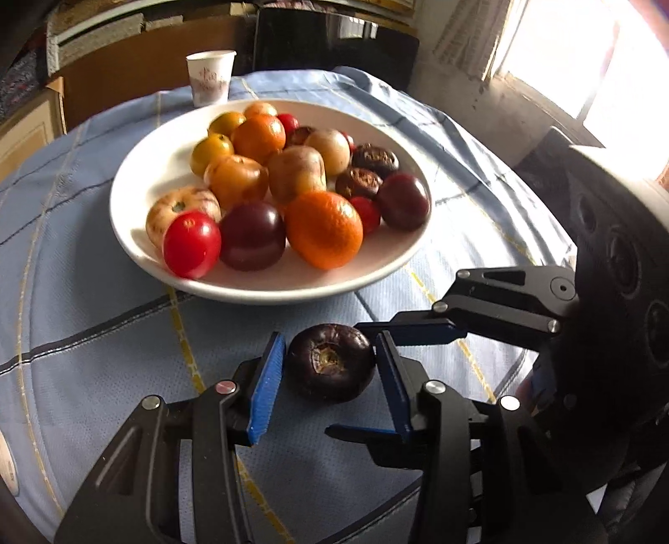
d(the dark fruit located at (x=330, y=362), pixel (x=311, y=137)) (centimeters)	15.6
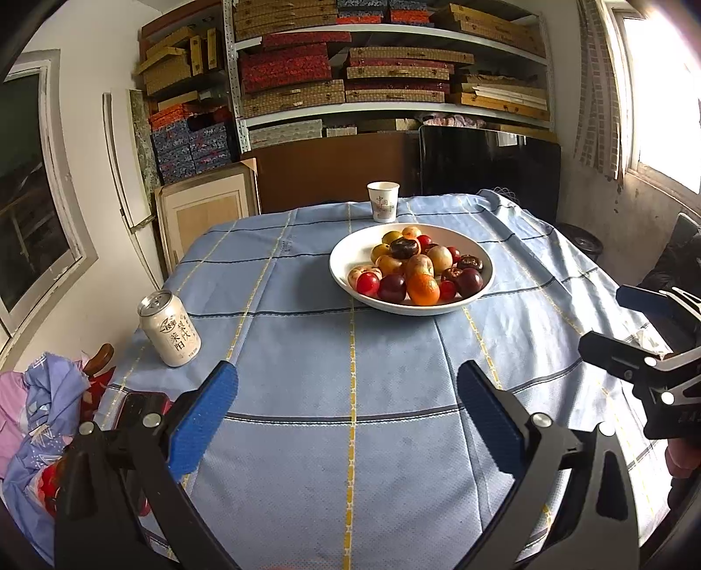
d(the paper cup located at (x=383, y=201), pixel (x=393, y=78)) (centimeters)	103.3
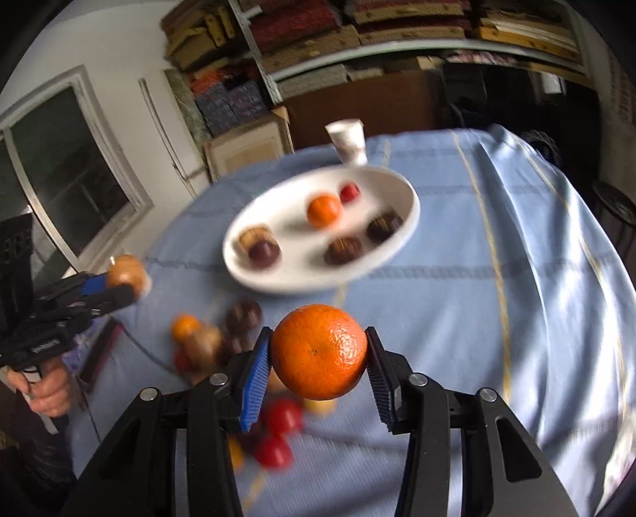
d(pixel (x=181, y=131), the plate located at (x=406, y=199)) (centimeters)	163.3
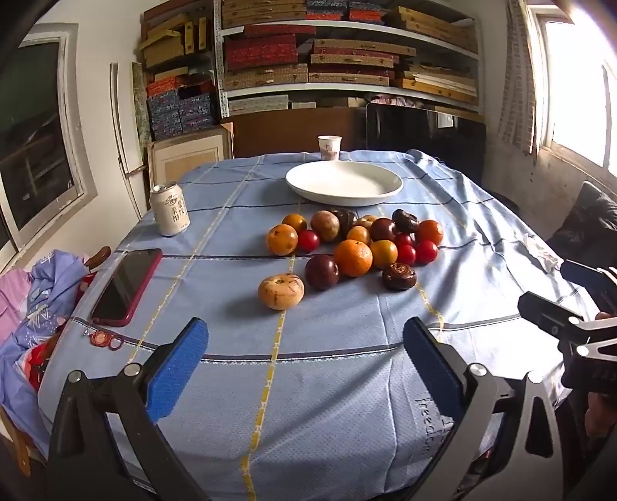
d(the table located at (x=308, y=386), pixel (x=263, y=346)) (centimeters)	6.0
